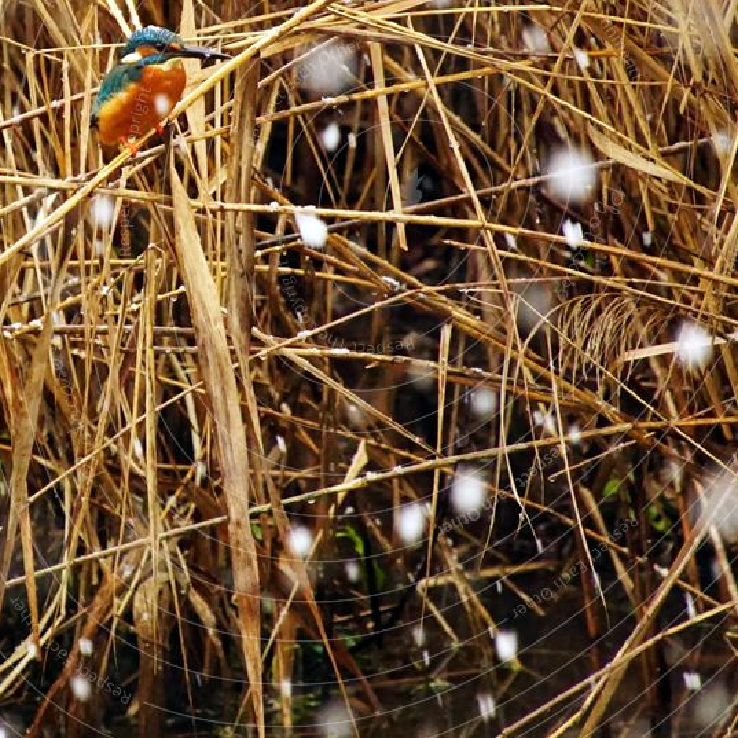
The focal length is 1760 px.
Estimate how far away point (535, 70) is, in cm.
145.8
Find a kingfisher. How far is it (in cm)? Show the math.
Position in the image: (143, 85)
Edges: (99, 140), (182, 39)
Apparent span = √((182 − 99)² + (140 − 39)²) = 131 px
Physical span ≈ 10.3 cm
Distance = focal length × physical span / apparent span = 1760 × 10.3 / 131 = 138.4 cm
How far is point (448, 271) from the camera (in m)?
1.533
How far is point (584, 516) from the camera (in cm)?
153.7
